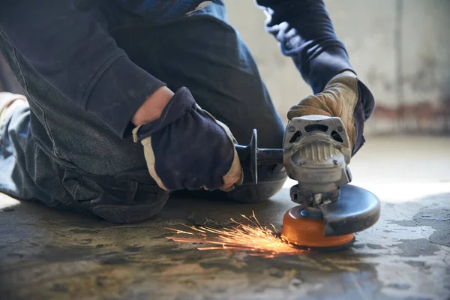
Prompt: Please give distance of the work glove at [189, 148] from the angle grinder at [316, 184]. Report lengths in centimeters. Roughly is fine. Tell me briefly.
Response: About 18 cm.

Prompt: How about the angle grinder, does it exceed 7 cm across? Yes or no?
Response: Yes

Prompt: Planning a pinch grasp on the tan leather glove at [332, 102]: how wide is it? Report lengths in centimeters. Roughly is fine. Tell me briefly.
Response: Maybe 12 cm.

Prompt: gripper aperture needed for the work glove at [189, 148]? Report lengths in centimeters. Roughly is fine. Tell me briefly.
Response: That'd be about 12 cm.

